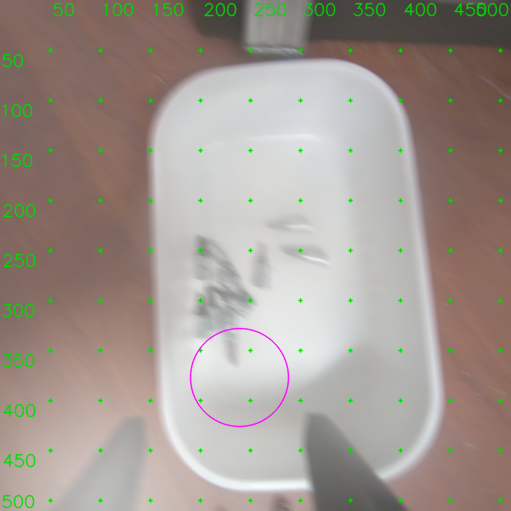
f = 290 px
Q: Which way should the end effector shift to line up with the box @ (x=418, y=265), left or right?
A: For the box @ (x=418, y=265), it's right.
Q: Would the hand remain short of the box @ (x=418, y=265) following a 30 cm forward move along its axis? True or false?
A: False
